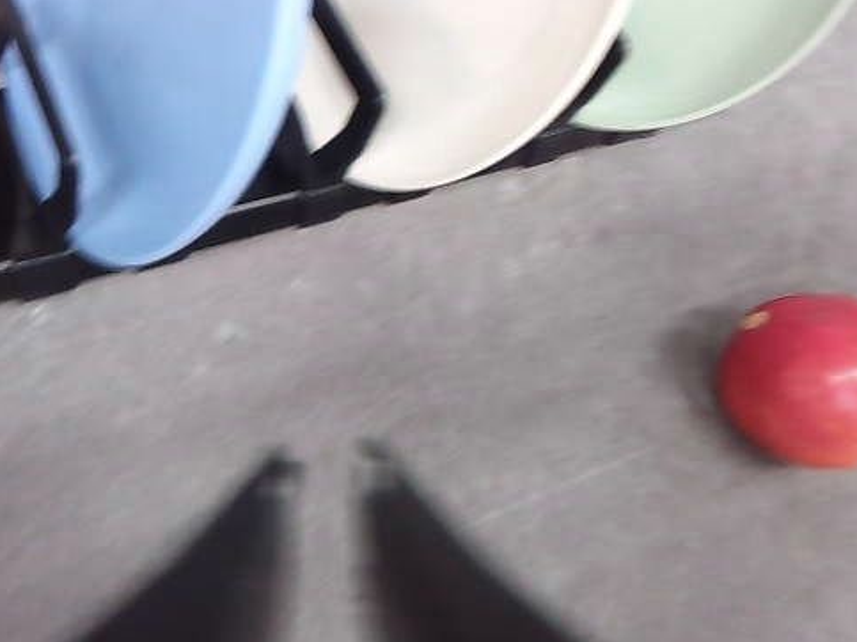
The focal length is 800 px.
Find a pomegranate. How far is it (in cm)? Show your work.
Pixel: (795, 364)
Edge pixels: (794, 295), (794, 461)
Size in pixels = 461 - 295 = 166 px
Physical size: about 7.7 cm
Depth = focal length * physical size / size in pixels = 800 * 7.7 / 166 = 37.1 cm
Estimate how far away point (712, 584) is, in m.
0.351
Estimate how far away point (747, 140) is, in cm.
51.1
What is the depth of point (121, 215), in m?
0.330
